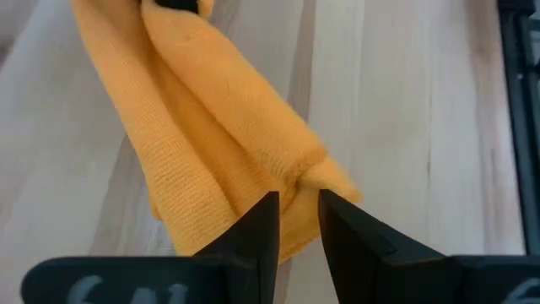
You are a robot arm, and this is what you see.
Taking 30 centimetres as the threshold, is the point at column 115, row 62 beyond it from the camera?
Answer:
nope
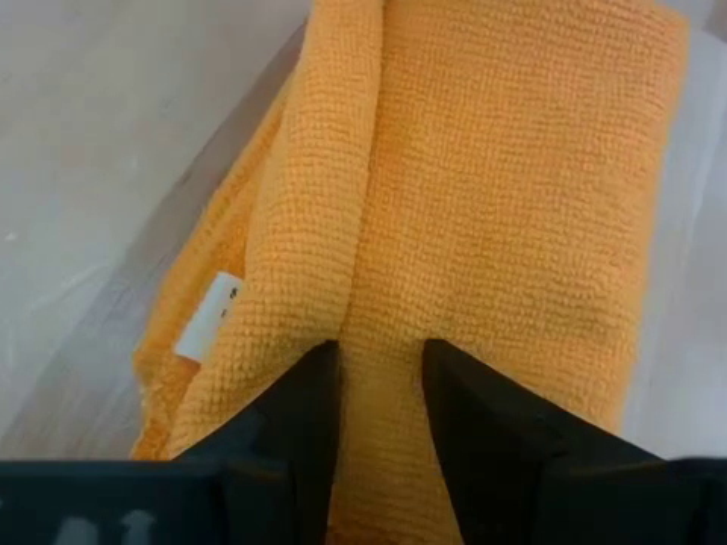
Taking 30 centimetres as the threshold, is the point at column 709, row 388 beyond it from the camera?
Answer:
nope
